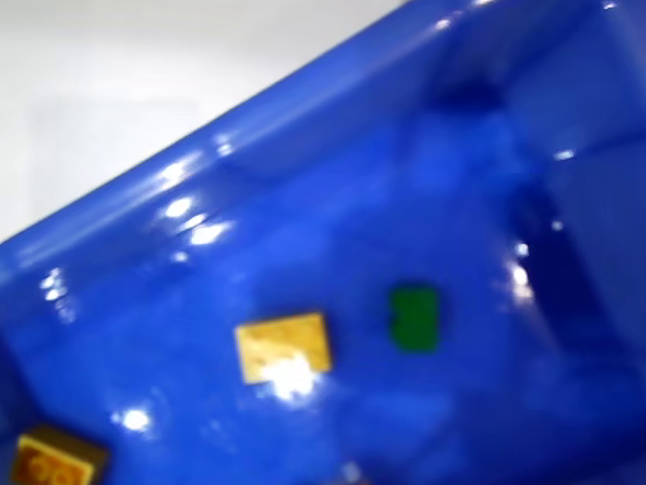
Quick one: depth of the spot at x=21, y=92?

The distance between the camera and the spot at x=21, y=92 comes out to 16.0 centimetres.

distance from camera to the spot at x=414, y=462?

The camera is separated from the spot at x=414, y=462 by 15.3 centimetres.

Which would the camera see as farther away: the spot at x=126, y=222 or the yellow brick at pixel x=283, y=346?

Between the spot at x=126, y=222 and the yellow brick at pixel x=283, y=346, the one lying at greater depth is the yellow brick at pixel x=283, y=346.

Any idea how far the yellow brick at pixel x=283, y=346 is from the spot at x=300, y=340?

As the crow flies, the yellow brick at pixel x=283, y=346 to the spot at x=300, y=340 is 0.5 centimetres.

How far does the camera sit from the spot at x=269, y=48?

Relative to the camera, the spot at x=269, y=48 sits at a depth of 15.0 centimetres.

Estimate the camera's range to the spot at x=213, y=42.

In camera coordinates, the spot at x=213, y=42 has a depth of 15.1 centimetres.

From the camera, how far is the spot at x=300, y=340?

The picture puts the spot at x=300, y=340 at a depth of 14.3 centimetres.

